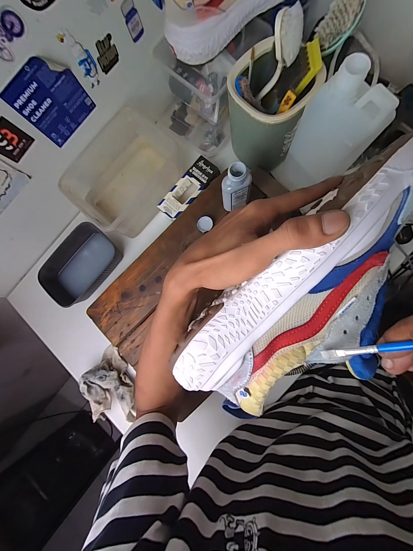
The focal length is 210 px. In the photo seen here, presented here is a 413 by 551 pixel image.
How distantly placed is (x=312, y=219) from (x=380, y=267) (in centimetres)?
8.4

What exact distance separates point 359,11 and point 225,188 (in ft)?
0.81

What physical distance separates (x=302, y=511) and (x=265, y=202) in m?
0.31

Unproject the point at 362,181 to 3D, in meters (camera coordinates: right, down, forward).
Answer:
(0.101, -0.061, 0.135)

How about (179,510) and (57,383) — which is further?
(57,383)

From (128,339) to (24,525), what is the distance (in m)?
0.94

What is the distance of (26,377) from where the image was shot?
3.273ft

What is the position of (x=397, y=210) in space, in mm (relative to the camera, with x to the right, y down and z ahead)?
(135, -46, 146)

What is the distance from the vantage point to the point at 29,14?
0.818 ft

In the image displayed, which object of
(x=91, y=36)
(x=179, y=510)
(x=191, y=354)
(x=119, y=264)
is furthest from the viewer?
(x=119, y=264)

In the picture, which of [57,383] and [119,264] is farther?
[57,383]

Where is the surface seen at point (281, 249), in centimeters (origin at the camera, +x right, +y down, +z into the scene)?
(5.0, -1.7, 14.0)

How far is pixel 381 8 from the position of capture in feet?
1.16

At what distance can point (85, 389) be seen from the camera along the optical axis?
0.40 metres

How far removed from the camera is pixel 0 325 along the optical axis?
76.1 cm

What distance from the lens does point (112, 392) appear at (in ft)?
1.37

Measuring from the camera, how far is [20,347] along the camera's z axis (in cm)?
92.3

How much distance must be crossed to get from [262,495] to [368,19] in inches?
29.49

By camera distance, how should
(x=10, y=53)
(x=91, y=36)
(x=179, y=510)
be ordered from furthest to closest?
(x=91, y=36) → (x=10, y=53) → (x=179, y=510)

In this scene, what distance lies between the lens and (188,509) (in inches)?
8.44

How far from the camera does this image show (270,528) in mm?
195

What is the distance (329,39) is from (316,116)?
3.76 inches

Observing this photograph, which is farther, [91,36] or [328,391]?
[328,391]
